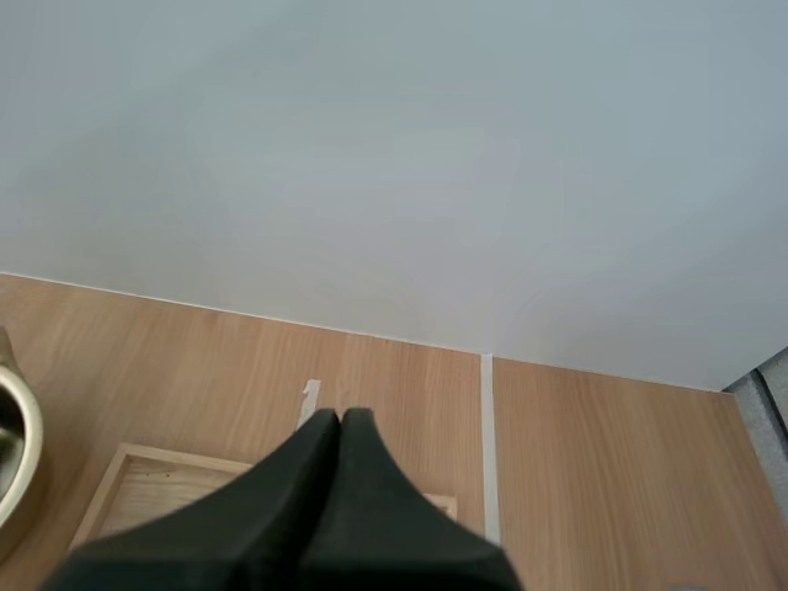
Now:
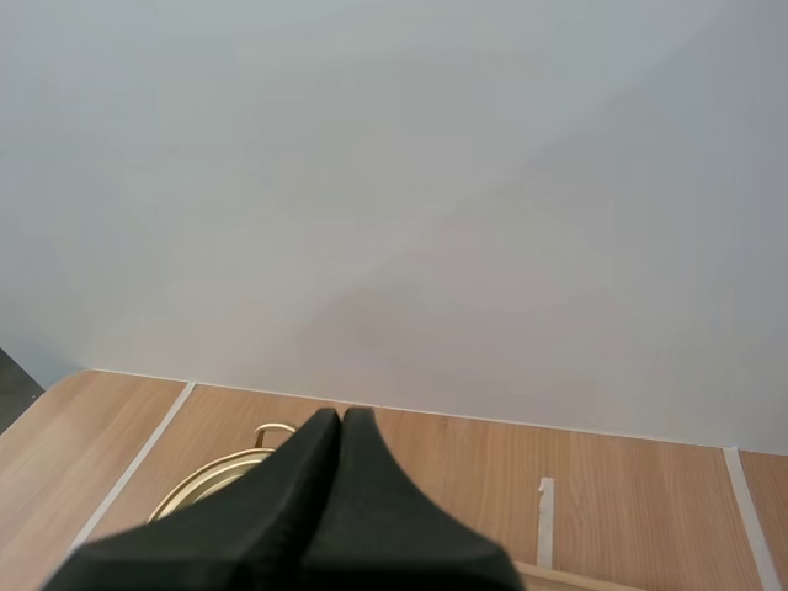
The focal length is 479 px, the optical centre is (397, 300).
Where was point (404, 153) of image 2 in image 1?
out of view
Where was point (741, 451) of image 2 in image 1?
[495, 357]
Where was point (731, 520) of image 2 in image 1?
[473, 419]
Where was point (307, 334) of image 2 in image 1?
[23, 196]
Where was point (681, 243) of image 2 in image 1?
[465, 146]
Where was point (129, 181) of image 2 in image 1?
out of view
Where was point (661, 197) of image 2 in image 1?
[450, 86]
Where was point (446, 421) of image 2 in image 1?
[215, 316]
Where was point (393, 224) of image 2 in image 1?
[125, 57]
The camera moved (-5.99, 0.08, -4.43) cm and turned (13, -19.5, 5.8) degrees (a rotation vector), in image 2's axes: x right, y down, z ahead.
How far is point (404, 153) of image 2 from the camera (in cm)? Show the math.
Match in image 1: out of view, so can't triangulate
Depth by eye: about 33.8 cm
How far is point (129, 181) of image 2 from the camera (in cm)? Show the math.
Match in image 1: out of view, so can't triangulate
Depth by eye: about 42.4 cm
